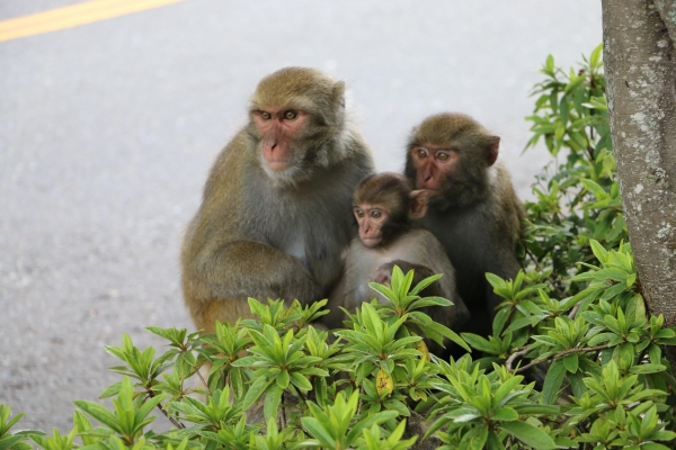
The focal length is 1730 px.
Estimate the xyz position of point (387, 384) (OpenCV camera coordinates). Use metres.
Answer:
(0.12, 0.39, 4.25)

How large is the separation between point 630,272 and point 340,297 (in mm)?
2537

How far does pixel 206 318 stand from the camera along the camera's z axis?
7141 mm

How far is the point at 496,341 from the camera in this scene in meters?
5.33

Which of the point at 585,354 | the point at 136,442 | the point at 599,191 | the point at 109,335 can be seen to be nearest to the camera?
the point at 136,442

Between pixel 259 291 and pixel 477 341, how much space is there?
1.72 meters

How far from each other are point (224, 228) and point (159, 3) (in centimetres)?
1238

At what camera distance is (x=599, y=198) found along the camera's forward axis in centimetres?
641

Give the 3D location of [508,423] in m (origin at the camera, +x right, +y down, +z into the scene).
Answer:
(0.37, 0.43, 3.74)

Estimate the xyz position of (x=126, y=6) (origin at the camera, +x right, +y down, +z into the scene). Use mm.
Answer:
(-2329, -2416, 19078)

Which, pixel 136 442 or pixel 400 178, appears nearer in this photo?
pixel 136 442

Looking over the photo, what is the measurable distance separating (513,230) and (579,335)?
2707 mm

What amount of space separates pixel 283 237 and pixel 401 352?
2909mm

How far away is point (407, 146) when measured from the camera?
7332 mm

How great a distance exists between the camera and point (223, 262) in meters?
6.88

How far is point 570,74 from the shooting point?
7.68m

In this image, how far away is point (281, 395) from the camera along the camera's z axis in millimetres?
4270

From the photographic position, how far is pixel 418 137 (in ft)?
23.4

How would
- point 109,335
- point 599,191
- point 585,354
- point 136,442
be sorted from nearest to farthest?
point 136,442 → point 585,354 → point 599,191 → point 109,335

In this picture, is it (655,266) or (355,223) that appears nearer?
(655,266)

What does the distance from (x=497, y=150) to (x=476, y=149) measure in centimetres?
15

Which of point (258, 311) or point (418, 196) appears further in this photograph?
point (418, 196)

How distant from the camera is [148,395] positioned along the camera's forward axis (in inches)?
189
